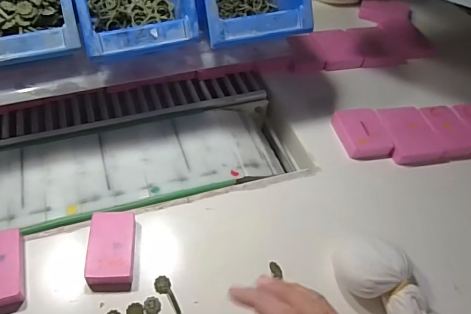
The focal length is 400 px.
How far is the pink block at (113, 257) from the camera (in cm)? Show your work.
Edges: (112, 212), (107, 292)
True span ≈ 8.2 cm
Span in the image = √((112 - 107)² + (292 - 212)²) = 80 px
Distance from the camera = focal length · true span / span in the image = 400 · 8.2 / 80 = 41.0 cm
